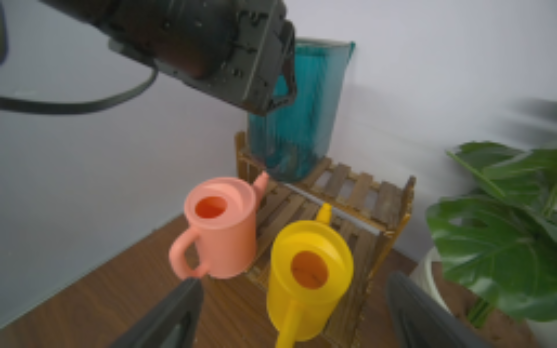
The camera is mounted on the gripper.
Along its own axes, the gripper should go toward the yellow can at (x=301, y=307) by 0.6 in to the right and 4.1 in down.
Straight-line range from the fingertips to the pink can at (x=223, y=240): 7.6 in.
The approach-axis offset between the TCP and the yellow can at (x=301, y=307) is 2.1 in.
